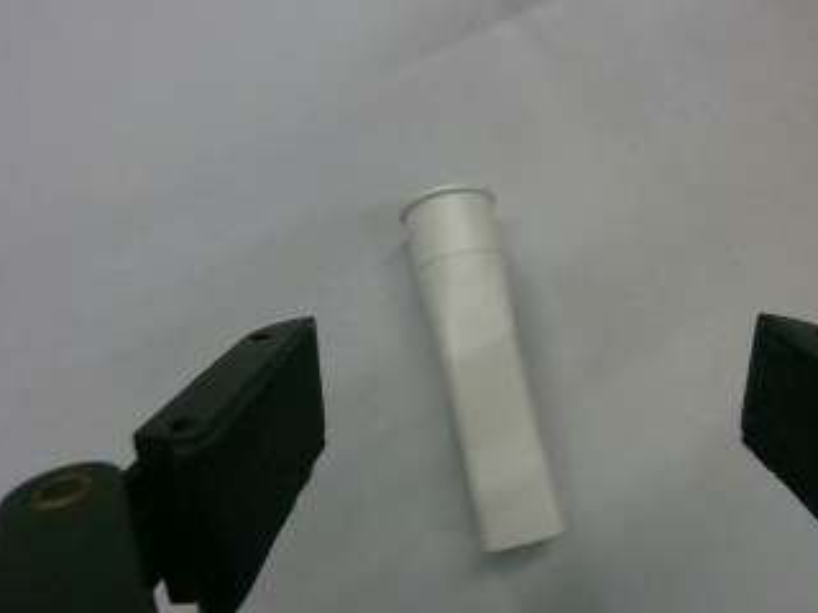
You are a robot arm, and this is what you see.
Please estimate the real-world length of the white tube at (448, 220), taking its longest visible dimension. Measure in meters. Tell me briefly.
=> About 0.089 m, I think.
Set the gripper width for the white tube at (448, 220): how wide is it? Measure in meters. Tell me briefly.
=> Close to 0.019 m.
At what distance from the camera does the white tube at (448, 220) appear? Measure in meters. Tell me briefly.
=> 0.143 m.
